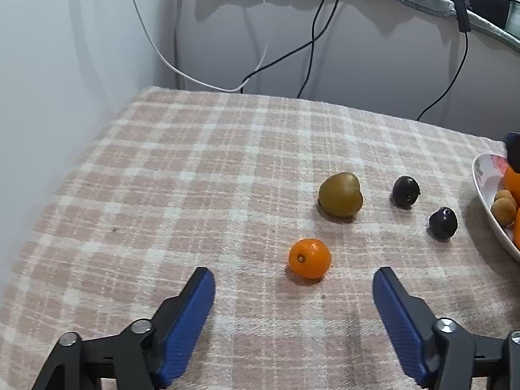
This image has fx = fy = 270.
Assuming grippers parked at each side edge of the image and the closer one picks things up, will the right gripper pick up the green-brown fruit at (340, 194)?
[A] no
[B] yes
B
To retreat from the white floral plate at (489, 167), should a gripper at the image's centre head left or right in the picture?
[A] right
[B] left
B
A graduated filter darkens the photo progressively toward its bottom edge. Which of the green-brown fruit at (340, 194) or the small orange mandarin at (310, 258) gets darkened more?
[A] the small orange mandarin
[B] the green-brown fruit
A
